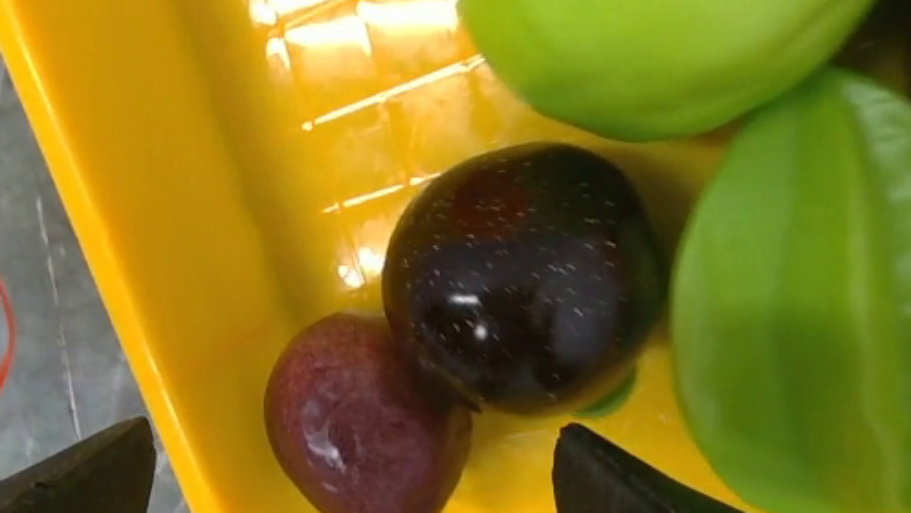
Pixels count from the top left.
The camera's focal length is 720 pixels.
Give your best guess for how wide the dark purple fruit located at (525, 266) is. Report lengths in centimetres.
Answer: Probably around 6.3 centimetres.
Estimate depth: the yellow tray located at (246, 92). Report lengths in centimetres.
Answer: Roughly 22.0 centimetres from the viewpoint.
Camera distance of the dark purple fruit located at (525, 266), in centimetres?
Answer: It's 14.9 centimetres away.
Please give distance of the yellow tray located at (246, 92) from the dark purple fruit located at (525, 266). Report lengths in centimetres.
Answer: I'd say 11.7 centimetres.
